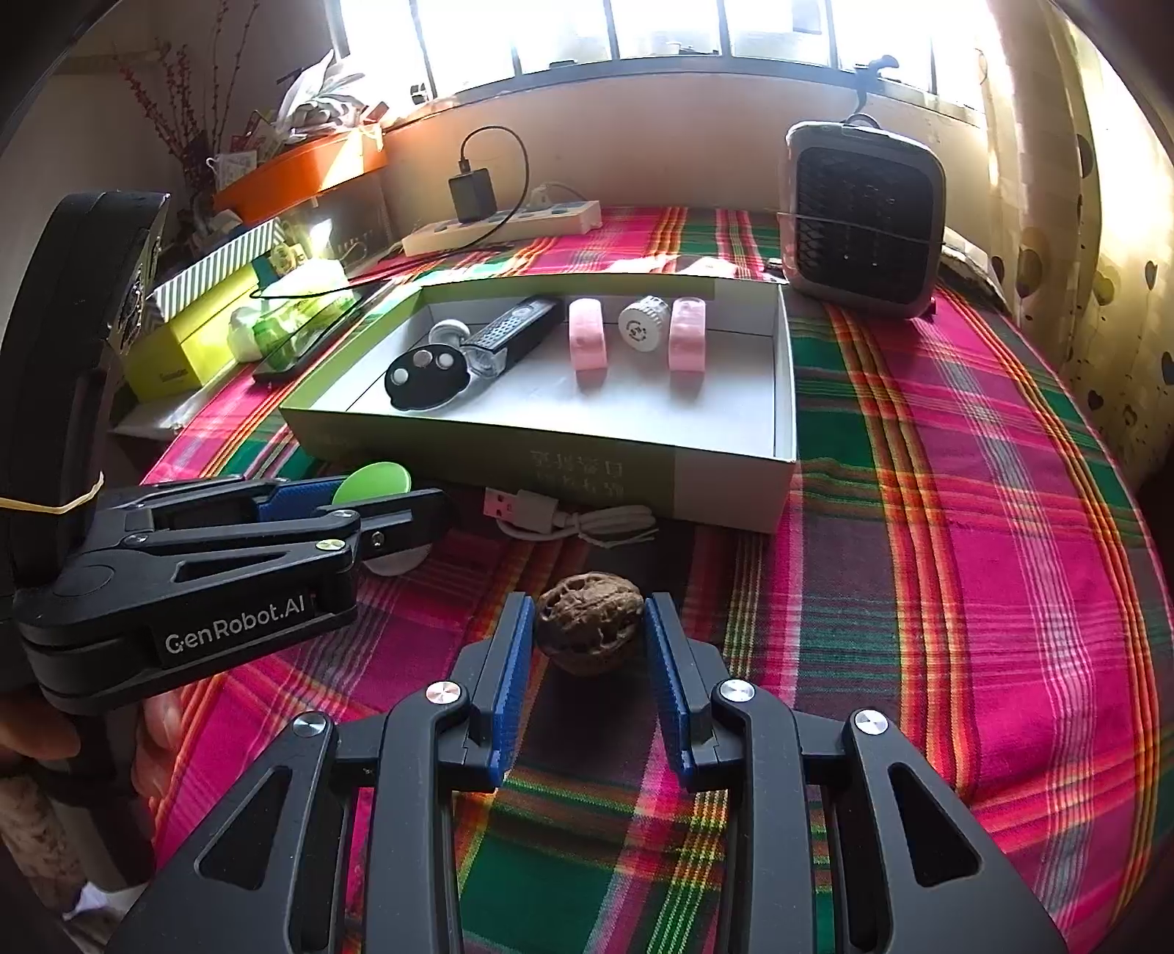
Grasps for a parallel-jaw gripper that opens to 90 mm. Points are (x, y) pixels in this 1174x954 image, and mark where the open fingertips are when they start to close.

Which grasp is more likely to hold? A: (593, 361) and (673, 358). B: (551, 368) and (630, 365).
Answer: B

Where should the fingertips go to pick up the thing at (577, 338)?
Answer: [[561, 360], [619, 352]]

